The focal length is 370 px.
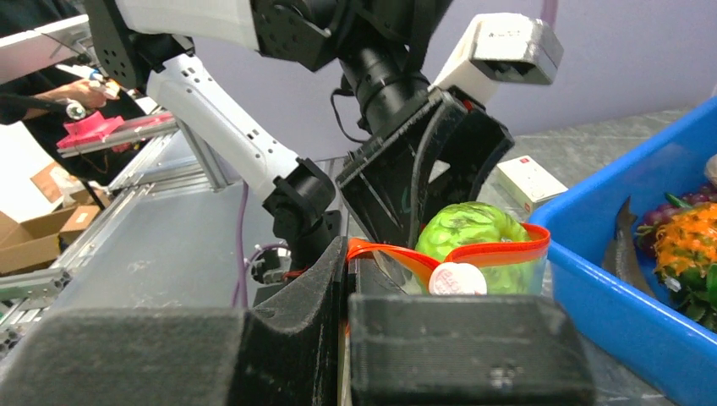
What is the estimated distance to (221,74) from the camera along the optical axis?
0.677m

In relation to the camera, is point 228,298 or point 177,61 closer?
point 177,61

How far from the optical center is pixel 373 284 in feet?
0.305

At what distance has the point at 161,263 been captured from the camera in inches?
24.78

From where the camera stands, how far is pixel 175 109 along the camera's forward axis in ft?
1.453

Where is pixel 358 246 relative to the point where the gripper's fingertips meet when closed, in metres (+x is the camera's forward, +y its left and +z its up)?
(-0.019, -0.003, 0.003)

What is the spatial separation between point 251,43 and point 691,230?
1.464 ft

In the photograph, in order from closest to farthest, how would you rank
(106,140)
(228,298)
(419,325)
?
1. (419,325)
2. (228,298)
3. (106,140)

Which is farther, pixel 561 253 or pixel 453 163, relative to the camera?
pixel 561 253

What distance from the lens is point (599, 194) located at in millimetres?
385

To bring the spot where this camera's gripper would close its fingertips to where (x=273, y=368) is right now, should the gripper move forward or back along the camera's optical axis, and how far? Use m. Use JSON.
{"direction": "back", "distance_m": 0.105}

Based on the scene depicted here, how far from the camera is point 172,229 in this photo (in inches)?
27.93

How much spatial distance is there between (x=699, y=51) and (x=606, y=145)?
245 mm

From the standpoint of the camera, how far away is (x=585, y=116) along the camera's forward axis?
2.380 feet

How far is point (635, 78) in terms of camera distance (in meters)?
0.683

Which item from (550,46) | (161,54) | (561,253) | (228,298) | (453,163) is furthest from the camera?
(228,298)

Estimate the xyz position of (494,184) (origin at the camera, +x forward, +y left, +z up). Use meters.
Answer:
(0.612, -0.216, 0.028)

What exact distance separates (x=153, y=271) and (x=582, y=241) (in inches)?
25.11

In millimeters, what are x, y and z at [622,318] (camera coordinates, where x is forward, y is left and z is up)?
(298, -211, -96)

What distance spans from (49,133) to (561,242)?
1.604 metres

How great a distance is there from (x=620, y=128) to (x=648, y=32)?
16.6 centimetres

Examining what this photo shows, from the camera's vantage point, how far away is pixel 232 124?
17.56 inches

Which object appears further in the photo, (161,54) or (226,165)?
(226,165)

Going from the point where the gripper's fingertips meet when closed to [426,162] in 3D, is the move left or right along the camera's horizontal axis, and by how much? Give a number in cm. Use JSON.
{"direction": "right", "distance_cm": 4.4}

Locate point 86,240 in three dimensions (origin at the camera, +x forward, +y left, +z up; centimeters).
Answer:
(74.7, 57.3, -8.1)

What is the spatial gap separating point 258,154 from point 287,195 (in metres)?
0.063

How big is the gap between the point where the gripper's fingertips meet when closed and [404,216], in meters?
0.101
